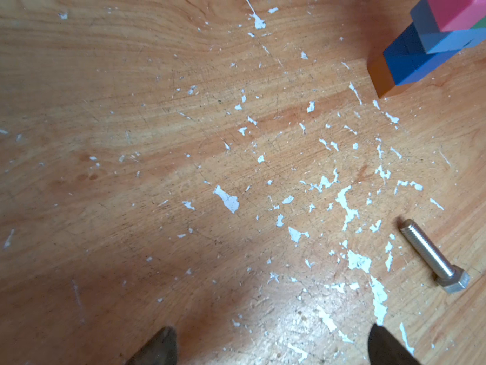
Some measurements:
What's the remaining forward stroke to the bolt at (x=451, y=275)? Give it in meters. Roughly 0.088 metres
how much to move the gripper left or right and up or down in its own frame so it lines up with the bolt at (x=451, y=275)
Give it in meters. Right by 0.152 metres, down by 0.051 metres
